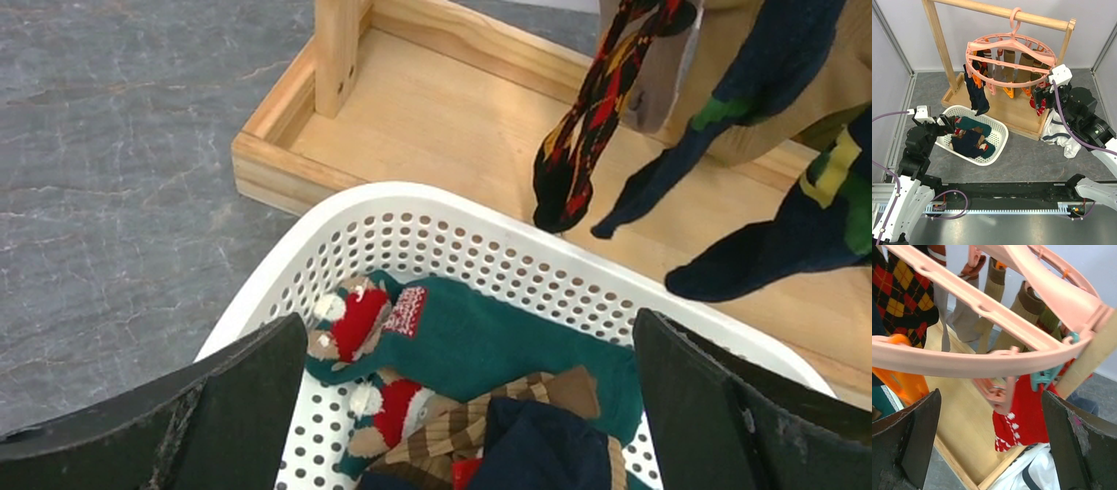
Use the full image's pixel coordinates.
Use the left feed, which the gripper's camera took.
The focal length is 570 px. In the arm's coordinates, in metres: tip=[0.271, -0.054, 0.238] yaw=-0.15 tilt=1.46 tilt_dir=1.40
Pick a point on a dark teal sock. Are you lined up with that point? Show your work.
Dark teal sock: pixel (489, 341)
Going straight down, the gripper lands at: (392, 483)
Offset right in the picture ≈ 0.059 m
Offset up in the picture ≈ 0.094 m
Picture right, in the arm's axes = (cos(yaw), sin(yaw)) = (cos(-0.15), sin(-0.15)) = (0.989, -0.149)
Picture up, in the arm's axes = (-sin(yaw), cos(yaw)) = (0.149, 0.989)
Move = offset right * picture right + offset up * picture up = 0.059 * (0.989, -0.149) + 0.094 * (0.149, 0.989) = (0.072, 0.084) m
New position = tip + move = (0.271, -0.054) + (0.072, 0.084) = (0.343, 0.030) m
Length of the move = sqrt(0.072^2 + 0.084^2) = 0.111 m
Lined up (within 0.02 m)? 0.111 >= 0.02, so no
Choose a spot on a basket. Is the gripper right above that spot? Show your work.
Basket: pixel (482, 218)
Going straight down, the gripper lands at: (392, 483)
Offset right in the picture ≈ 0.038 m
Offset up in the picture ≈ 0.144 m
Picture right, in the arm's axes = (cos(yaw), sin(yaw)) = (cos(-0.15), sin(-0.15)) = (0.989, -0.149)
Picture up, in the arm's axes = (-sin(yaw), cos(yaw)) = (0.149, 0.989)
Move = offset right * picture right + offset up * picture up = 0.038 * (0.989, -0.149) + 0.144 * (0.149, 0.989) = (0.059, 0.137) m
New position = tip + move = (0.271, -0.054) + (0.059, 0.137) = (0.330, 0.083) m
Length of the move = sqrt(0.059^2 + 0.137^2) = 0.149 m
Lined up (within 0.02 m)? 0.149 >= 0.02, so no
